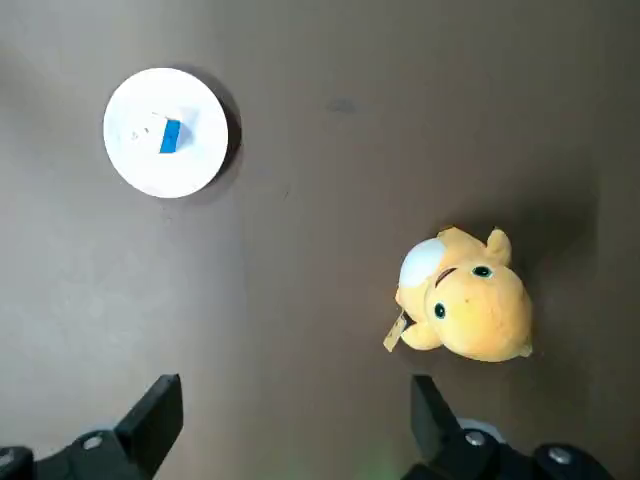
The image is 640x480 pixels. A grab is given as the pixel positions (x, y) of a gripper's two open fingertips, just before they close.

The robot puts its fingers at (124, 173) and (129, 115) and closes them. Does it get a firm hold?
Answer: No

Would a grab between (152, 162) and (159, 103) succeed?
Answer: Yes

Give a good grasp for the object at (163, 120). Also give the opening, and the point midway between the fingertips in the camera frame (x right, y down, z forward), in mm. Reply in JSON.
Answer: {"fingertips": [[131, 126], [187, 140]], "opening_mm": 84, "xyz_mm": [-234, -156, 556]}

